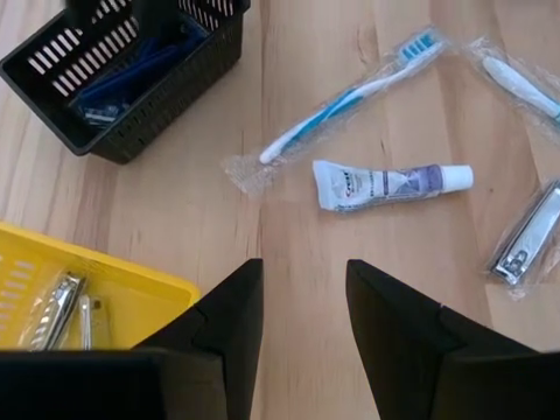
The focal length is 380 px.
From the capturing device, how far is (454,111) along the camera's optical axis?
0.27 m

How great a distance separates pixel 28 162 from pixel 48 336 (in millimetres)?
143

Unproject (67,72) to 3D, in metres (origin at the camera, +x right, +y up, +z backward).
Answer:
(-0.169, 0.109, -0.295)

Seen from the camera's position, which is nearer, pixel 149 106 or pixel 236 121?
pixel 149 106

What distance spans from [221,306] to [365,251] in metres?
0.18

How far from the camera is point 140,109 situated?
246mm

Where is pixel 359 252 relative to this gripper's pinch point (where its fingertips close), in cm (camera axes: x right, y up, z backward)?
(4.4, -0.7, -13.6)

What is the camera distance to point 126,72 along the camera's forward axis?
0.952 feet

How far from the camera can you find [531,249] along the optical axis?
8.92 inches

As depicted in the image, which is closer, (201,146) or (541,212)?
(541,212)

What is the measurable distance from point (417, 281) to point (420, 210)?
4.7 centimetres

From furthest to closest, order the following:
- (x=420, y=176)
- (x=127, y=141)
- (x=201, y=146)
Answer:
1. (x=201, y=146)
2. (x=127, y=141)
3. (x=420, y=176)

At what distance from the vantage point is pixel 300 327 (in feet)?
0.77

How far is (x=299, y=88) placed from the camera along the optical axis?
29.2 centimetres

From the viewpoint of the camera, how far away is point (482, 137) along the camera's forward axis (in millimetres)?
262

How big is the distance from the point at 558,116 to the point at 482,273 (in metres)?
0.12

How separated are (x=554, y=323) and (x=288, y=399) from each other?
16.1cm

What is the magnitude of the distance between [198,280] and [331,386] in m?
0.11

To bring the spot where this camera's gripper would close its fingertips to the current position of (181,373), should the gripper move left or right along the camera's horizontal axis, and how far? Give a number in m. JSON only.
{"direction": "left", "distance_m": 0.019}

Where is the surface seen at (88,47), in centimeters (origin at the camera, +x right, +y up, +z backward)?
(-15.2, 12.9, -29.5)

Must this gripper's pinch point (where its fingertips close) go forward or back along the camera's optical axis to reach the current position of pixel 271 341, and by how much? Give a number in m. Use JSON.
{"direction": "forward", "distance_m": 0.123}

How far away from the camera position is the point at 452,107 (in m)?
0.27

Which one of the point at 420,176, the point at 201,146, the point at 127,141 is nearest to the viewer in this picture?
the point at 420,176

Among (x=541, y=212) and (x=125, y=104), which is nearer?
(x=541, y=212)

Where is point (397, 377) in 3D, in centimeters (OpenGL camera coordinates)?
(2.3, -3.3, -7.3)

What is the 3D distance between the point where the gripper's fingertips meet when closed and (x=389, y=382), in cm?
3.8

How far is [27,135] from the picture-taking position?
12.01 inches
